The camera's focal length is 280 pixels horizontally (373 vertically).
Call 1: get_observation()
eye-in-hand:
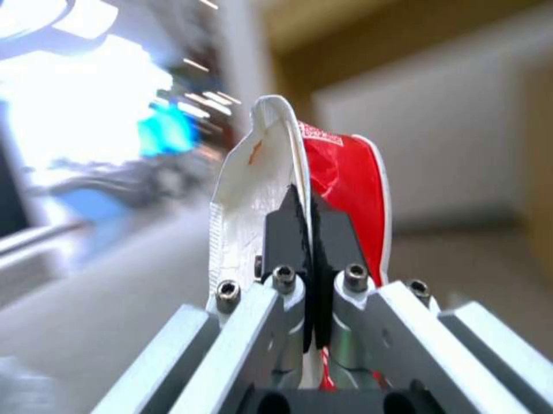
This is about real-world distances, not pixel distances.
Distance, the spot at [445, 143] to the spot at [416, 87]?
About 214 millimetres.
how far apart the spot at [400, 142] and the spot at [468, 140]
Close to 259 millimetres.
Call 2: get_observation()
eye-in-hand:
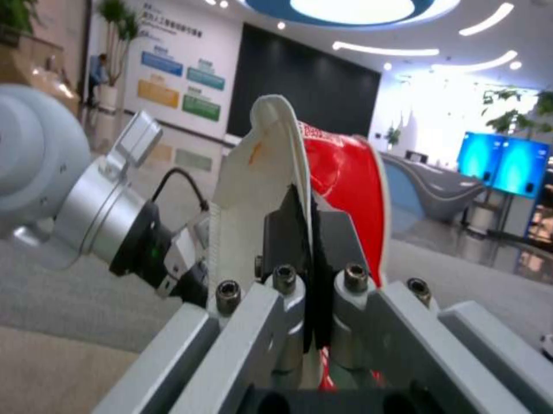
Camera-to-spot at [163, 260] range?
The camera is 354 millimetres from the spot at [163, 260].
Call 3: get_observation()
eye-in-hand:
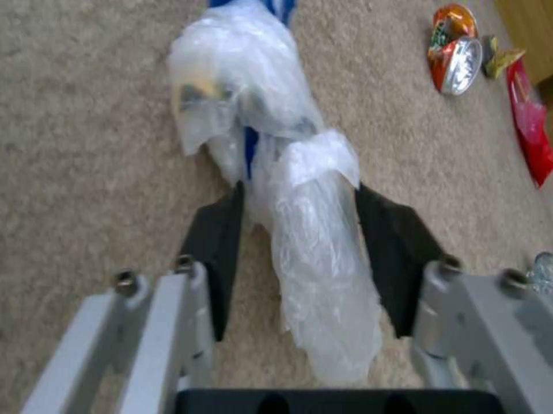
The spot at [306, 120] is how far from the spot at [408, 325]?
Looks like 78 millimetres.
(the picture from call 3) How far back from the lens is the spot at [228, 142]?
That's 131 millimetres.
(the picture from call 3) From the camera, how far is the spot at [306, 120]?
Roughly 131 millimetres.
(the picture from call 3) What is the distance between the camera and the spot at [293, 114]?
I'd say 128 millimetres.
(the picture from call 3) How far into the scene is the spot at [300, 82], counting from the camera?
Roughly 133 millimetres.
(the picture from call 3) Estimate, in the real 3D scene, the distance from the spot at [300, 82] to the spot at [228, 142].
Around 41 millimetres.
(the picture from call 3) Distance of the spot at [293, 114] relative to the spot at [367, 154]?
103 millimetres
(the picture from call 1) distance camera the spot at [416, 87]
1171 millimetres or so.
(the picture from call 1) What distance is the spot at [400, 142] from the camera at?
I'd say 1246 millimetres.
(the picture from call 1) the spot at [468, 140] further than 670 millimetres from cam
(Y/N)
Y.
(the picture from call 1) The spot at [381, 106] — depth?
Approximately 1244 millimetres.
